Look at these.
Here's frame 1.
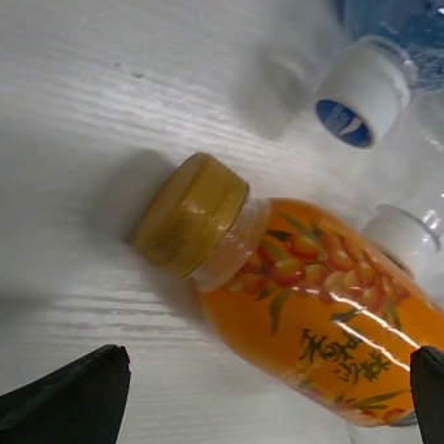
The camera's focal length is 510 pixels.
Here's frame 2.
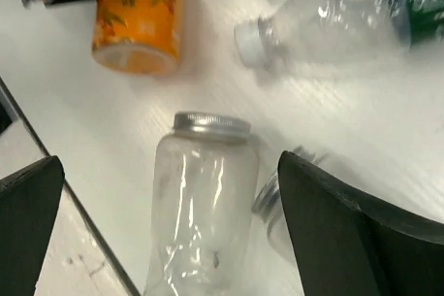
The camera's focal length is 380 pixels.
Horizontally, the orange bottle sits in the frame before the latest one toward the right.
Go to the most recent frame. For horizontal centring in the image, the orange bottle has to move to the right.
